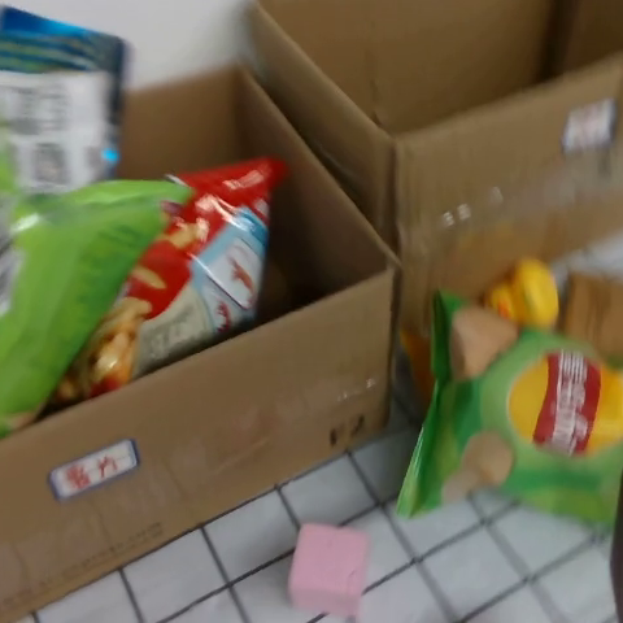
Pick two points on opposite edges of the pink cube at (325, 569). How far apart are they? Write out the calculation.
Real size ≈ 3.8 cm
Edges: (292, 564), (365, 575)
Size in pixels = √((365 - 292)² + (575 - 564)²) = 74 px
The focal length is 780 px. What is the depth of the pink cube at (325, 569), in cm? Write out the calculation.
Depth = focal length × real size / size in pixels = 780 × 3.8 / 74 = 40.1 cm
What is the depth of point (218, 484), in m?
0.432
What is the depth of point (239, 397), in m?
0.380
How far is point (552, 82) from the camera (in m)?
0.654
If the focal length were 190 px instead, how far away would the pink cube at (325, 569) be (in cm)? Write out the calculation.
Depth = focal length × real size / size in pixels = 190 × 3.8 / 74 = 9.8 cm
